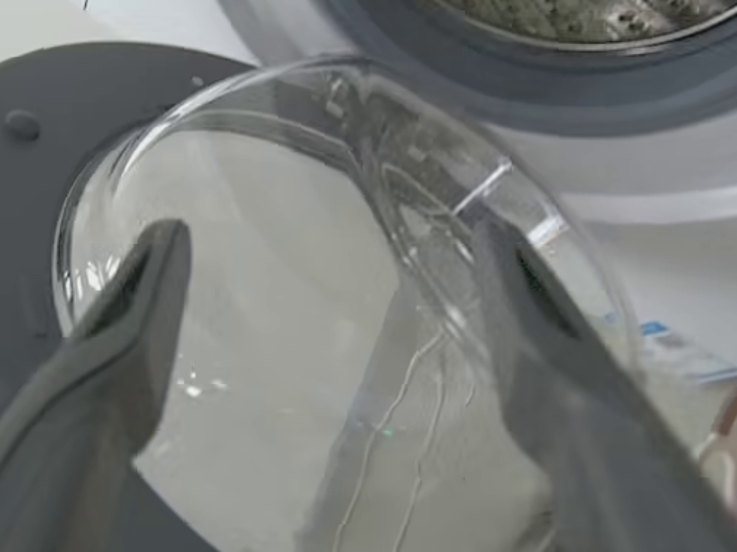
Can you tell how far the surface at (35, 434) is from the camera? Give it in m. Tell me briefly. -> In camera coordinates, the surface at (35, 434) has a depth of 0.075 meters.
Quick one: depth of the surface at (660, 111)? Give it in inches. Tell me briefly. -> The surface at (660, 111) sits 19.5 inches from the camera.
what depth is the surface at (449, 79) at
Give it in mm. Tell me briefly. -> Seen from the camera, the surface at (449, 79) lies at a depth of 533 millimeters.
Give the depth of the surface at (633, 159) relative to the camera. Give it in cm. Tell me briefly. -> The surface at (633, 159) sits 54.3 centimeters from the camera.
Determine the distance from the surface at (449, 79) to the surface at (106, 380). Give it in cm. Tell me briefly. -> Measured in 3D, the distance from the surface at (449, 79) to the surface at (106, 380) is 48.7 centimeters.
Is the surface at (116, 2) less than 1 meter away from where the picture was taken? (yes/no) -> Yes
